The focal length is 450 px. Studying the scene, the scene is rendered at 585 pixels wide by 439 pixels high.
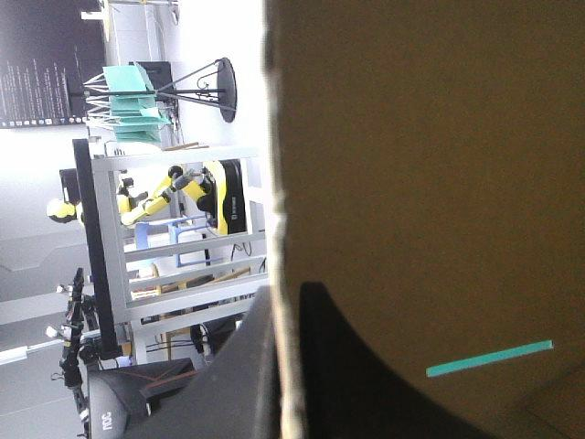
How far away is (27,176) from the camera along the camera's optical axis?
13.152 ft

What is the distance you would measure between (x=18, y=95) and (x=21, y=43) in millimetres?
426

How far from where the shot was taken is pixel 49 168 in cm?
404.9

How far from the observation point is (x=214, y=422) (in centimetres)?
6.1

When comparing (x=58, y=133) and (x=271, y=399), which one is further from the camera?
(x=58, y=133)

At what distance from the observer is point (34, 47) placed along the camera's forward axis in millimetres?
3805

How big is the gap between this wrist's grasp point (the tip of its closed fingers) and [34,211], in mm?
4559

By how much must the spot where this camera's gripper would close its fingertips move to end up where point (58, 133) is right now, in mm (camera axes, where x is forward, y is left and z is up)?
(3888, 2028, 594)

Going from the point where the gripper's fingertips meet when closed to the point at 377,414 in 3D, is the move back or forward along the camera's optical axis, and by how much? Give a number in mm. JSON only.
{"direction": "back", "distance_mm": 57}

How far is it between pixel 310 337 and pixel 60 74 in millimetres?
4418

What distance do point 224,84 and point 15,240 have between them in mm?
2384

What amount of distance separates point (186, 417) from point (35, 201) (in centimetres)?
458.5

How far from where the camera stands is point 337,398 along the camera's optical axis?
68 millimetres

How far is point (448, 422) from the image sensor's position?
0.199 feet

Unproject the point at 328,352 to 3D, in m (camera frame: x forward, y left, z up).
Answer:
(0.082, -0.007, -0.028)

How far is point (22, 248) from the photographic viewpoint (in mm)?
4086

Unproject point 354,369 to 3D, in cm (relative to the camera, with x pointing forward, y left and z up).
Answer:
(7.6, -1.1, -2.9)

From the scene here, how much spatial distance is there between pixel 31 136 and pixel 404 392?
4520 millimetres

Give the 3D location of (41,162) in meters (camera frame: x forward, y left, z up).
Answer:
(4.019, 2.176, 0.306)

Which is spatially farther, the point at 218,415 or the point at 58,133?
the point at 58,133

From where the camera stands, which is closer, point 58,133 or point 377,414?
point 377,414

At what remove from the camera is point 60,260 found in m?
4.186

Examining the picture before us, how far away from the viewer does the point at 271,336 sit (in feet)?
0.289
